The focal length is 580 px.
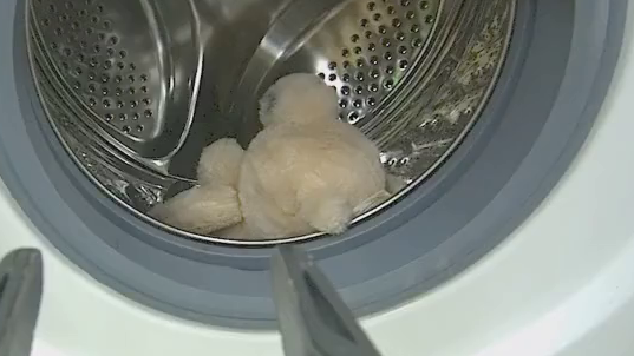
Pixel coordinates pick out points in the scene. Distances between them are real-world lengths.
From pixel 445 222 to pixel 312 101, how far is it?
0.187m

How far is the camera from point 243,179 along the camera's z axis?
1.694ft

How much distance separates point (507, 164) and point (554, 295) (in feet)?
0.318

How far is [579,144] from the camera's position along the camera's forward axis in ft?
1.197

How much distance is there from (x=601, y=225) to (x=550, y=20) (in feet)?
0.420

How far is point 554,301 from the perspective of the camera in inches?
16.26

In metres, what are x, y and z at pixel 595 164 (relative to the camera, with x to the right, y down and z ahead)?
(0.152, -0.006, 0.373)

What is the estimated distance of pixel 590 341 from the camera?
407 millimetres

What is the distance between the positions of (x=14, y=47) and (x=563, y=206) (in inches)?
12.88

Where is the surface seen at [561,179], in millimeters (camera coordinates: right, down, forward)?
(136, 3, 377)

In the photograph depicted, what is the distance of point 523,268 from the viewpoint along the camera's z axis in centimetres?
40.0

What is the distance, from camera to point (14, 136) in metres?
0.300

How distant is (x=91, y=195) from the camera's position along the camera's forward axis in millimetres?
396

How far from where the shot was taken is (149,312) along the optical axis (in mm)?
372

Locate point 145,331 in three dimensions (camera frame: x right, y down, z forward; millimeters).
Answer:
(-116, 106, 378)

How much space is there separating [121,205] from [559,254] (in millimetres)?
294

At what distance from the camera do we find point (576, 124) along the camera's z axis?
1.164 feet
